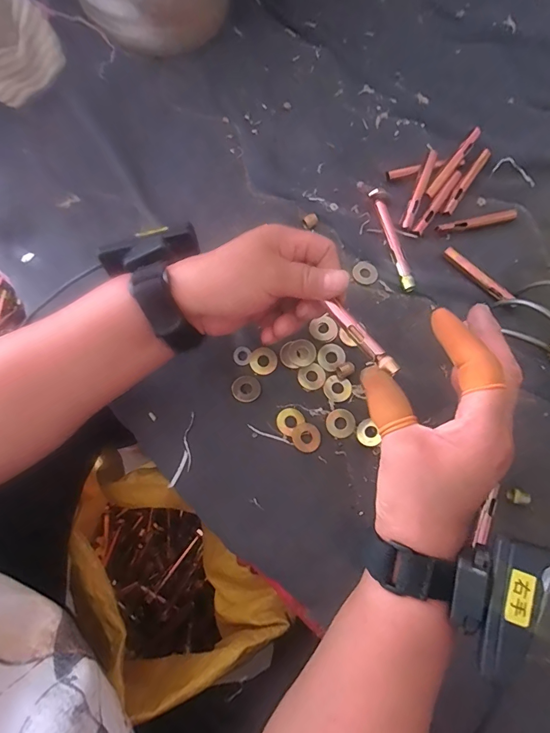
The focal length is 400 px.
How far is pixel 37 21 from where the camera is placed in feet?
1.226

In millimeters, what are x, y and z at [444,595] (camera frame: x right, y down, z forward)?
(90, 122, 212)

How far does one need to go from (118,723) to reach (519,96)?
67.7 cm

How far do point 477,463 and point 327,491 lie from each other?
5.55 inches

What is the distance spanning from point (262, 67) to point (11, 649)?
564mm

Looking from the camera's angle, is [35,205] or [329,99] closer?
[35,205]

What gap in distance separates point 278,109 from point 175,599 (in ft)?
1.977

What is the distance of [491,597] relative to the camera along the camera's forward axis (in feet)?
0.663

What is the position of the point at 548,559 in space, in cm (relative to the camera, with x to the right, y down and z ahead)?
(13.9, 9.8, 20.3)

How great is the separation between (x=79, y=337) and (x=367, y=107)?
390 mm

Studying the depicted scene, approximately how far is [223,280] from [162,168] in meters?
0.231

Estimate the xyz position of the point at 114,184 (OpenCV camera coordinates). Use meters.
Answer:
(-0.160, -0.182, 0.397)

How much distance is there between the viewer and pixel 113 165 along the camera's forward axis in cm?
39.8

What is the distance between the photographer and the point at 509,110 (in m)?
0.440

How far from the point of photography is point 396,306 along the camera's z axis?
37.6 centimetres

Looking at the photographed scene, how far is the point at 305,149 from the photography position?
41.9 centimetres

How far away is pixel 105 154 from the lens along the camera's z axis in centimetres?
39.7

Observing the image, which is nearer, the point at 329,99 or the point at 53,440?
the point at 53,440

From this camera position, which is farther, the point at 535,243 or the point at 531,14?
the point at 531,14

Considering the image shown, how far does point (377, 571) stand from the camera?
0.745 ft

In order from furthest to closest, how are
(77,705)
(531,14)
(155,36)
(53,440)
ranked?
1. (531,14)
2. (155,36)
3. (53,440)
4. (77,705)

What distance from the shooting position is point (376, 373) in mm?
256

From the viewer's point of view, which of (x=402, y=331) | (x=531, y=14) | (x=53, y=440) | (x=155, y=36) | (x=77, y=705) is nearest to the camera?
(x=77, y=705)
